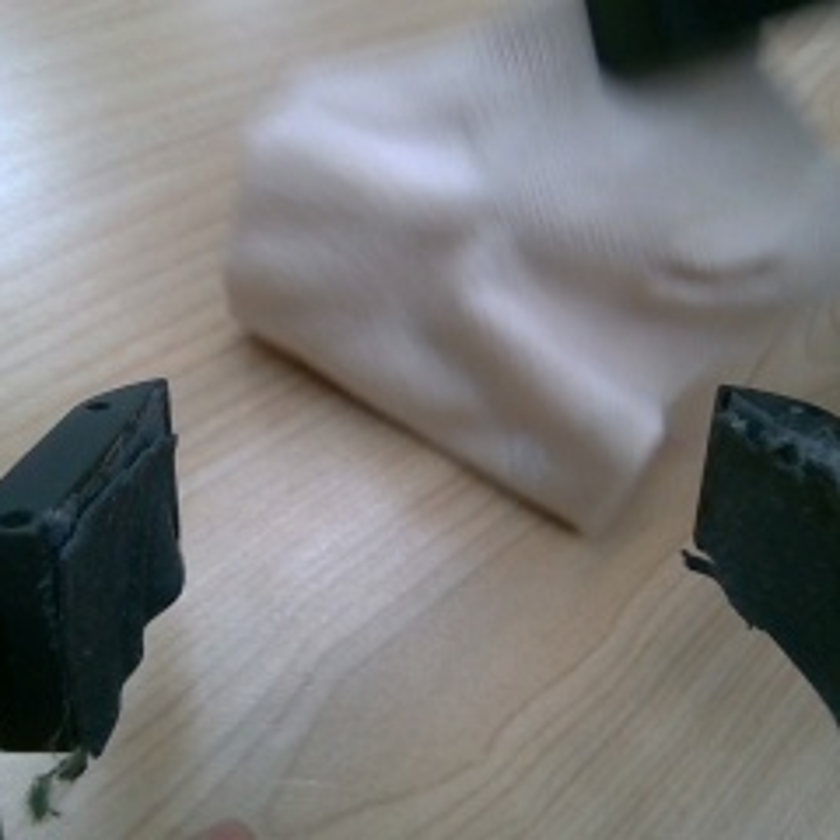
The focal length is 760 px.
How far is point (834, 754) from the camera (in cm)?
12.2
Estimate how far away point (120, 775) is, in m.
0.106
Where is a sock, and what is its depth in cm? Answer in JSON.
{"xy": [533, 264], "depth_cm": 12.1}
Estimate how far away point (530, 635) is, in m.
0.127
